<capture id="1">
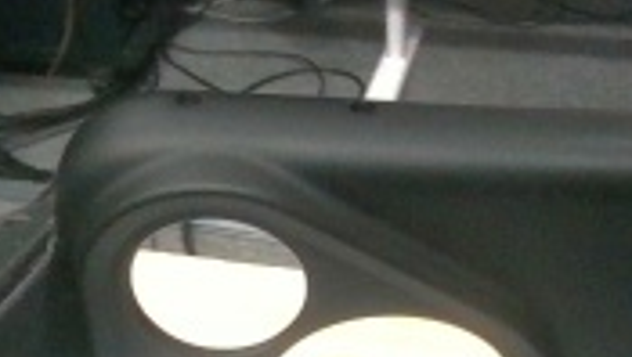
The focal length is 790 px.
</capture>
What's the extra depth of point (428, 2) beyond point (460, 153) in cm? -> 192 cm
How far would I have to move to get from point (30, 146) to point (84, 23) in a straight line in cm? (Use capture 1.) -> 28 cm
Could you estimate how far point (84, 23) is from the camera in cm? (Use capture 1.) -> 160 cm
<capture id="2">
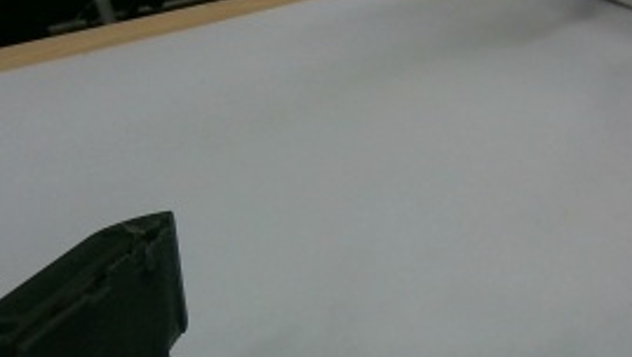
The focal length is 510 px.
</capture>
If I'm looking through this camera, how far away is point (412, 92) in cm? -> 31 cm
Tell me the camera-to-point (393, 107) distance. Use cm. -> 30 cm
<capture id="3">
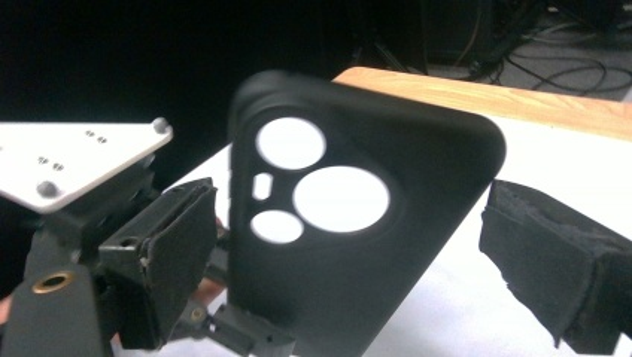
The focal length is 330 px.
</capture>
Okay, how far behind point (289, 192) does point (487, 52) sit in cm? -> 138 cm
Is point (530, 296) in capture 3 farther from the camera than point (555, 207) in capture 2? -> no
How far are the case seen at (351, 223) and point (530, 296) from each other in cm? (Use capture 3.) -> 5 cm
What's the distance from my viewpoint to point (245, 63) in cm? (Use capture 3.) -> 113 cm
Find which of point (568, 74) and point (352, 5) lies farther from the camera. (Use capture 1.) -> point (352, 5)
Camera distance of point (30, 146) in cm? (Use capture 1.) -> 164 cm
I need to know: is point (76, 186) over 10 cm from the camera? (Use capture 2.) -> yes
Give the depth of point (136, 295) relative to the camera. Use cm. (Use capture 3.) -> 6 cm
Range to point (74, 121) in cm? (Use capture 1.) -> 169 cm
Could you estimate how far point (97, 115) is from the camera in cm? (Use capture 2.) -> 32 cm
